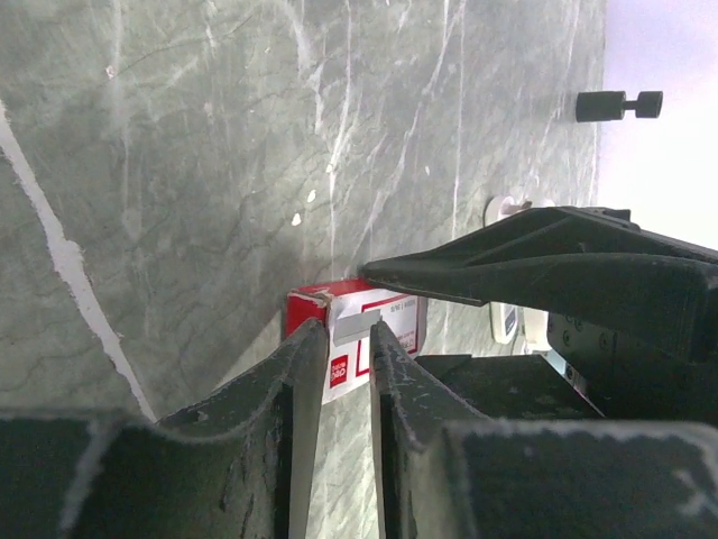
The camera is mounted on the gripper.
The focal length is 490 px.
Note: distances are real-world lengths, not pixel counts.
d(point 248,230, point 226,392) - 6.7 cm.
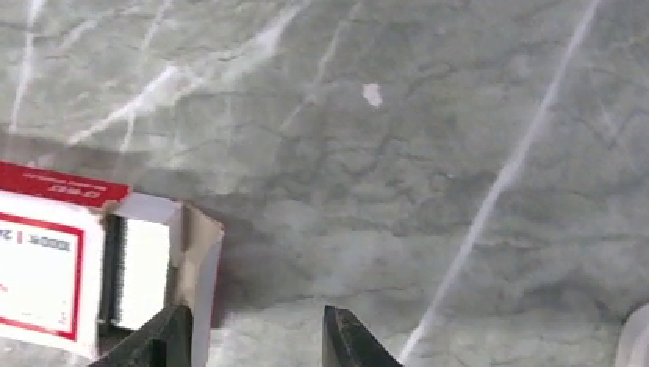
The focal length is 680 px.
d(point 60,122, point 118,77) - 1.7 cm.
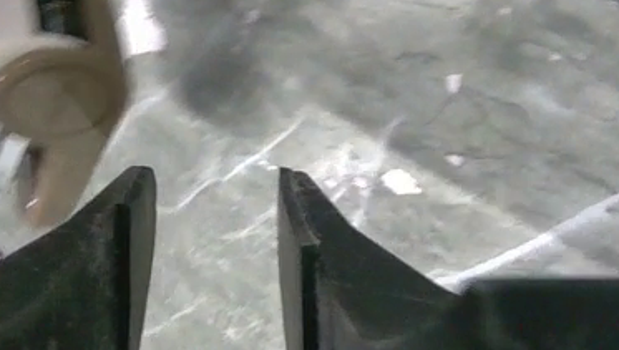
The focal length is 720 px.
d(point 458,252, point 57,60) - 10.0 cm.
